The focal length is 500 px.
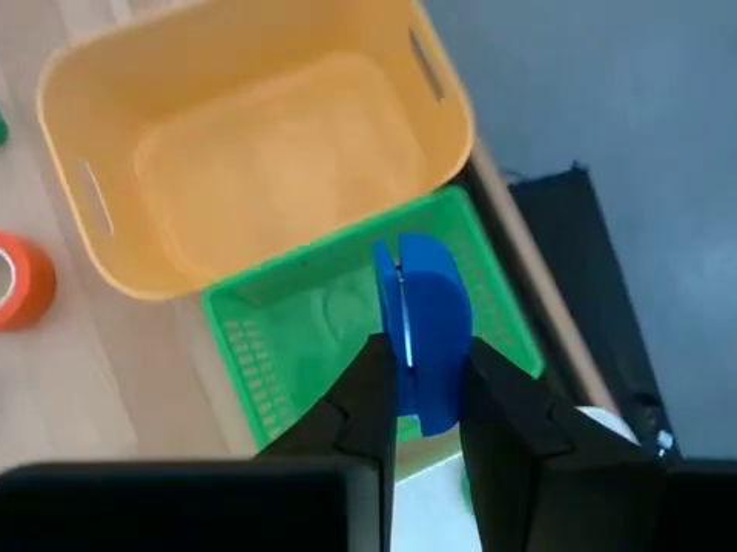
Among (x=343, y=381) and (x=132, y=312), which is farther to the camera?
(x=132, y=312)

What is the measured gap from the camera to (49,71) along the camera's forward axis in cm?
25.7

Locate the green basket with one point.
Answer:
[340,338]

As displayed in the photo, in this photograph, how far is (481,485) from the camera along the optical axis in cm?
8.3

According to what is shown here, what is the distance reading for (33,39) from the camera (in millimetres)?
343

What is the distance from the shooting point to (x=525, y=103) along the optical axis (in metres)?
1.242

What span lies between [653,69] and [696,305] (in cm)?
61.7

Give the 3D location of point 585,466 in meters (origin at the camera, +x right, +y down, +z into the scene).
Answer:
(0.025, 0.022, 0.055)

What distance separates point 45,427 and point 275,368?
14.4 cm

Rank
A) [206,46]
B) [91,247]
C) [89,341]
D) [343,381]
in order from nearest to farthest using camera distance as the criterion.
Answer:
[343,381] < [91,247] < [206,46] < [89,341]

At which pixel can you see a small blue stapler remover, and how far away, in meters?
(423,328), 0.092 meters

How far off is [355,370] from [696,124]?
4.869ft

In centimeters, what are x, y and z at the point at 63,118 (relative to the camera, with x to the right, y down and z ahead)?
(-16.0, -8.3, 26.5)

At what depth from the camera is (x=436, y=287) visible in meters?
0.090

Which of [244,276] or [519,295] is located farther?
[519,295]

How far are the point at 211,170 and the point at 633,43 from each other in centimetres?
134.6

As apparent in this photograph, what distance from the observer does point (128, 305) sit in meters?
0.317

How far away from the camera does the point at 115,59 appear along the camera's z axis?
0.274 m

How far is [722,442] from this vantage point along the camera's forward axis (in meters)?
1.123
